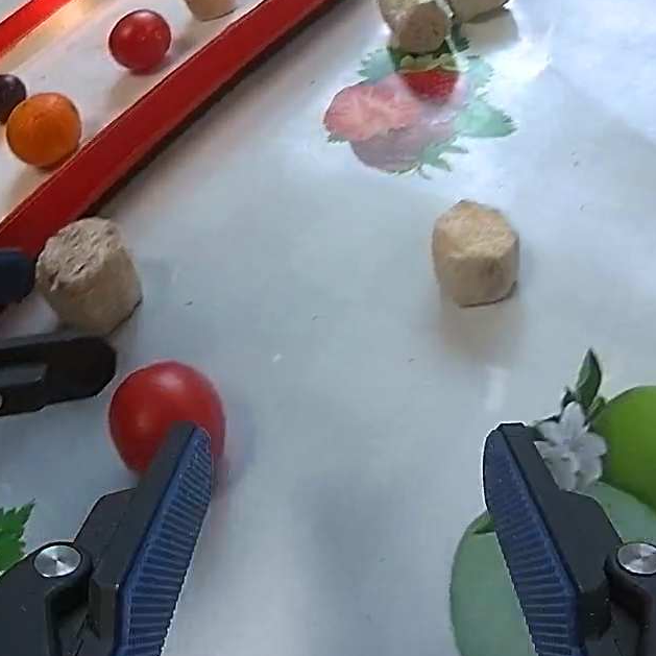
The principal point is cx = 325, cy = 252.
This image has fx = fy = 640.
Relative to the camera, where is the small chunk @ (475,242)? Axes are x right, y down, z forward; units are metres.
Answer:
(0.035, -0.008, 0.170)
